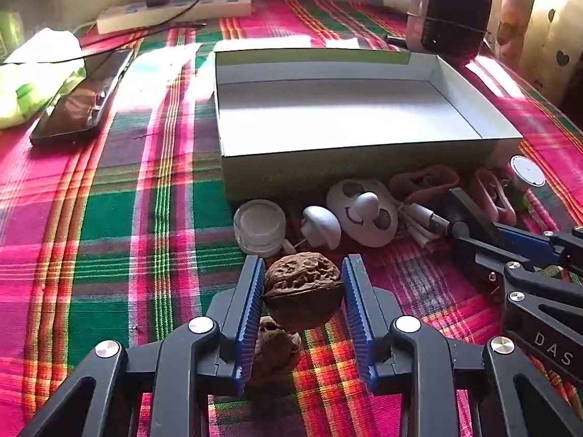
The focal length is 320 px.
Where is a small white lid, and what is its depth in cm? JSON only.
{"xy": [258, 220], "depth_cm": 16.3}
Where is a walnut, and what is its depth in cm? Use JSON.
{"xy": [304, 285], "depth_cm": 10.6}
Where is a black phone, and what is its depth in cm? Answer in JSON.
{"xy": [75, 111], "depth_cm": 23.8}
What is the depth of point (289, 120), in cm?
25.2
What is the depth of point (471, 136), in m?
0.269
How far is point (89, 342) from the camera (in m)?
0.117
